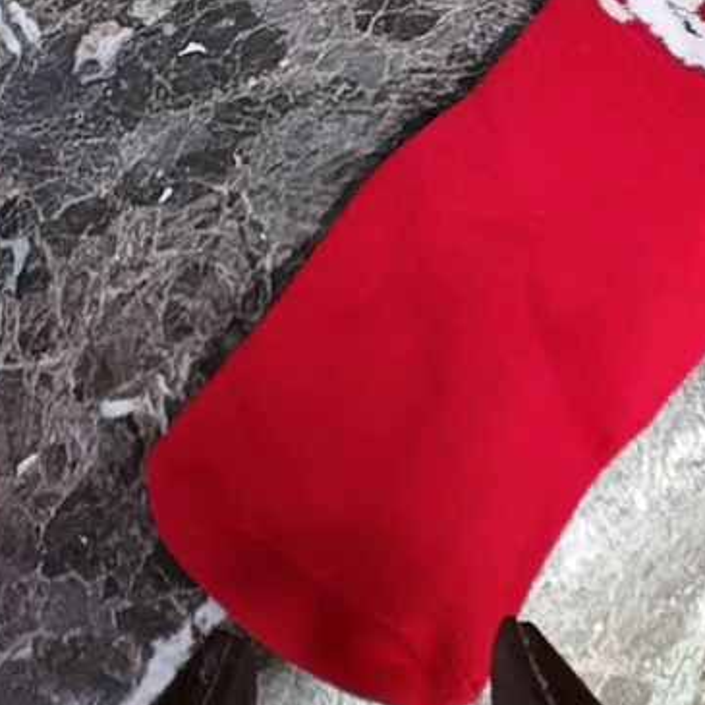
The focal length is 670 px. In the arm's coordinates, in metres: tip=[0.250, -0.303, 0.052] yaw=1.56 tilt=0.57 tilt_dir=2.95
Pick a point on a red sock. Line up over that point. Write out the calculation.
Red sock: pixel (371, 485)
Spot straight below the gripper: (352, 595)
Gap right in the image ≈ 0.004 m
Gap up in the image ≈ 0.022 m
Image right, in the arm's axes = (cos(yaw), sin(yaw)) = (cos(1.56), sin(1.56)) = (0.011, 1.000)
Image up, in the arm's axes = (-sin(yaw), cos(yaw)) = (-1.000, 0.011)
Move = gap right × image right + gap up × image up = 0.004 × (0.011, 1.000) + 0.022 × (-1.000, 0.011) = (-0.022, 0.004) m
Target = tip + move = (0.250, -0.303) + (-0.022, 0.004) = (0.228, -0.299) m
Distance to move = √((-0.022)² + 0.004²) = 0.022 m
Lined up before moving (within 0.02 m)? 0.022 ≥ 0.02, so no
